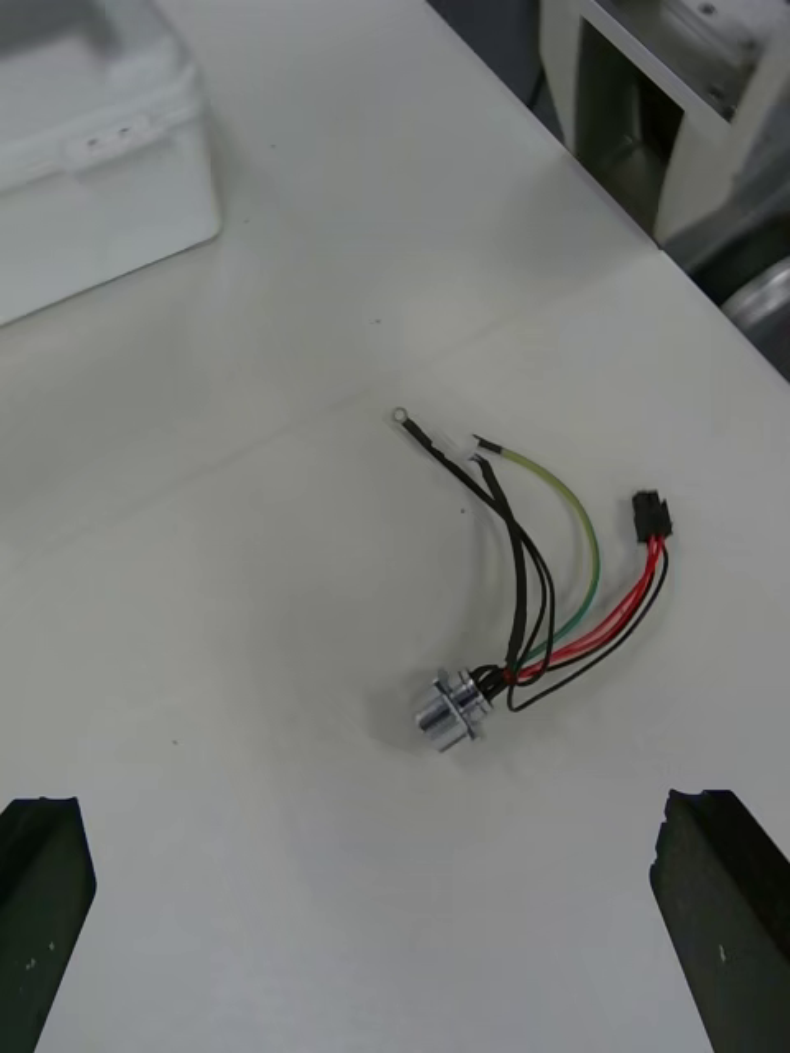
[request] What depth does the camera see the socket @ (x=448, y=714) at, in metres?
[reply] Depth: 0.289 m.
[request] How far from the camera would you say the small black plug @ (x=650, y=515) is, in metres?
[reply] Close to 0.336 m.
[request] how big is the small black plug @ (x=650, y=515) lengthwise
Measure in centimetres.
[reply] Roughly 2.6 cm at its longest.
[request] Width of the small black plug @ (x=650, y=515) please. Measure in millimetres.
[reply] Close to 19 mm.
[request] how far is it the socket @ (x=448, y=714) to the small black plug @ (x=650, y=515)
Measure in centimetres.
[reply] Somewhere around 15.0 cm.
